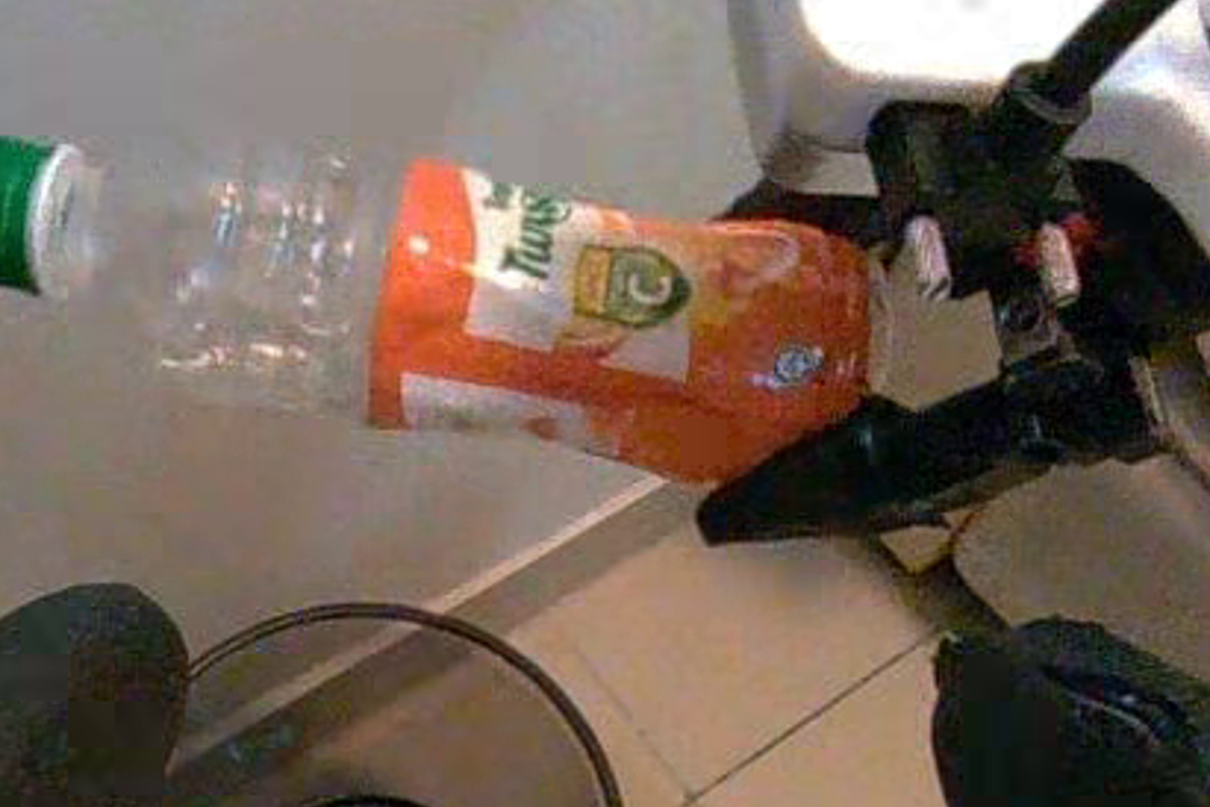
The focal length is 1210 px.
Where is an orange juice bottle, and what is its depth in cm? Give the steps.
Pixel: (422, 295)
Opposite edges: (377, 424), (423, 160)
Apparent size = √((423 − 377)² + (424 − 160)²) = 268 px
Real size ≈ 5.1 cm
Distance from the camera = focal length × real size / apparent size = 1210 × 5.1 / 268 = 23.0 cm
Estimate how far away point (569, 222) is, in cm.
22.5
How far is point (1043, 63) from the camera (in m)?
0.151
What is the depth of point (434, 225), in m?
0.221
